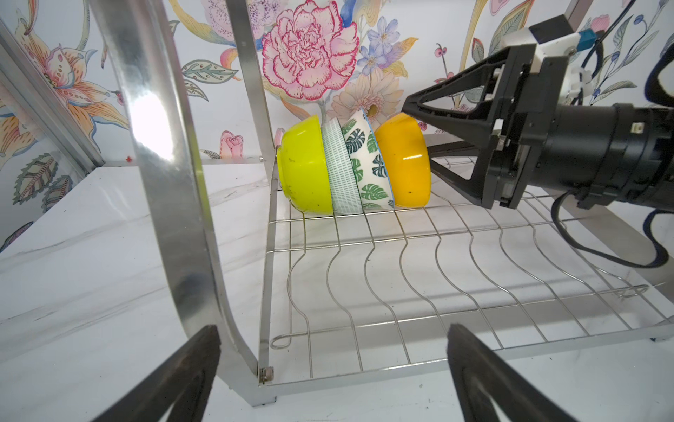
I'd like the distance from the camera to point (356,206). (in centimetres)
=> Approximately 26.2cm
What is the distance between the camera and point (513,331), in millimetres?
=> Approximately 235mm
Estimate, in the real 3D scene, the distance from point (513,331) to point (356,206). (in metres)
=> Approximately 0.196m
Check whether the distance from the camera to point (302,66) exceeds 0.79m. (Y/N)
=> N
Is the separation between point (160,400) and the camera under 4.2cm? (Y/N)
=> N
